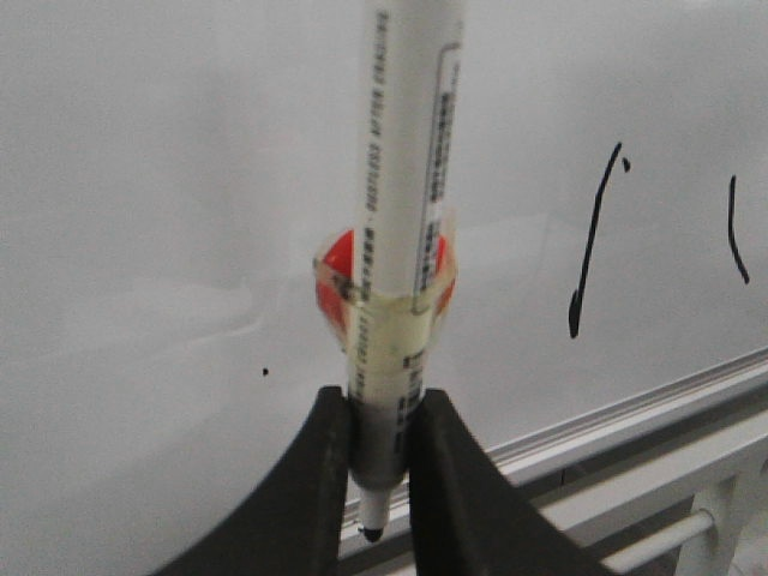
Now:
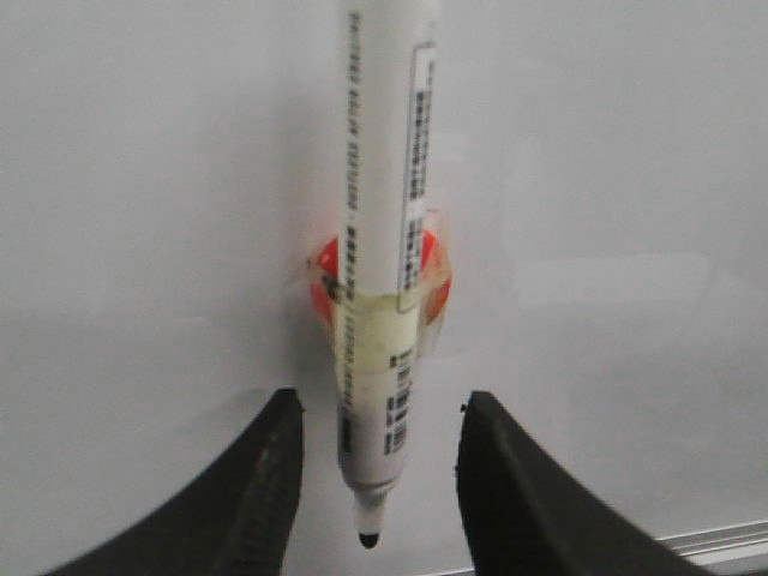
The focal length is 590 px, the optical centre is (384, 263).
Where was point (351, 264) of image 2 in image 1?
moved
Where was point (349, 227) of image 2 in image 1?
moved
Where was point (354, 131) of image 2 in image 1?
moved
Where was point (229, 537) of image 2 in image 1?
on the gripper
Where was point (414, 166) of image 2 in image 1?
moved
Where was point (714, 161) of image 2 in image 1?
hidden
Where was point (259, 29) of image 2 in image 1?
out of view
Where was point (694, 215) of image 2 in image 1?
hidden
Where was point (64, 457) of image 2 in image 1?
out of view
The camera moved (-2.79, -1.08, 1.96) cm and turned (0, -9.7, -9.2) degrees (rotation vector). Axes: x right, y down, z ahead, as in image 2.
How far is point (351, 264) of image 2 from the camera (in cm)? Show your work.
Match in image 1: it moved, so can't triangulate
Depth by eye ~ 10.0 cm
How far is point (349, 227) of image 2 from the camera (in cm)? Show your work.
Match in image 1: it moved, so can't triangulate
Depth by eye ~ 9.6 cm
